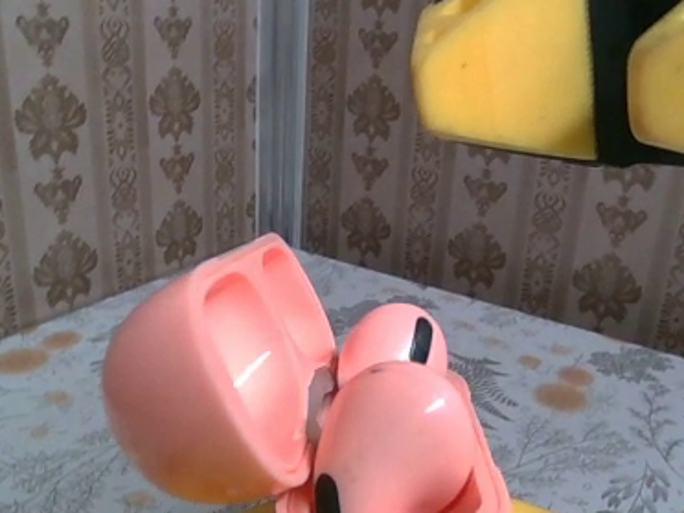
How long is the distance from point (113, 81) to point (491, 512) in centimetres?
67.0

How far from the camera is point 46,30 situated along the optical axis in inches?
23.67

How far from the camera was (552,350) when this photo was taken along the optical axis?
0.61 meters

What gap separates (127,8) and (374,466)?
67.4cm

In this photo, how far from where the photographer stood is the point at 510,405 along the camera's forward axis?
0.52 meters

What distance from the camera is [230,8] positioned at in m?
0.77

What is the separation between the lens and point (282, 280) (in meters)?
0.09

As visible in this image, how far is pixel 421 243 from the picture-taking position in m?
0.80

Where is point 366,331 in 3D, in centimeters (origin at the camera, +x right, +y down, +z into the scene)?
(0.3, 1.0, 9.1)

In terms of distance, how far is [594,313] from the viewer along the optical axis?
0.71 metres

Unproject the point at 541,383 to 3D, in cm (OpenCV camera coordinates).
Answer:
(15.7, 10.0, 55.4)

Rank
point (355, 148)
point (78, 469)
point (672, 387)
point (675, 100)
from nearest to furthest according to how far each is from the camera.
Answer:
point (675, 100)
point (78, 469)
point (672, 387)
point (355, 148)

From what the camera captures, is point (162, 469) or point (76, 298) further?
point (76, 298)

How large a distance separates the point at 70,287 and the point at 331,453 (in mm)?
661

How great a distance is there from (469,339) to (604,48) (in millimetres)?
462

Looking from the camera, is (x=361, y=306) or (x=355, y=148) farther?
(x=355, y=148)

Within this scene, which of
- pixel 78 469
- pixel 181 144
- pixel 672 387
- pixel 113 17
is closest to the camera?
pixel 78 469

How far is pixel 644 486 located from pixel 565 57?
1.165ft

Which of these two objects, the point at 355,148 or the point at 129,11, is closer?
the point at 129,11

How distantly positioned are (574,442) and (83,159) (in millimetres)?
481

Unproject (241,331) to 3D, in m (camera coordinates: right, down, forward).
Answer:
(-0.010, 0.008, 0.072)

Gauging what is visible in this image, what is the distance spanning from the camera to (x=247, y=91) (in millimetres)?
821

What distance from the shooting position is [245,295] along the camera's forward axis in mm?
76
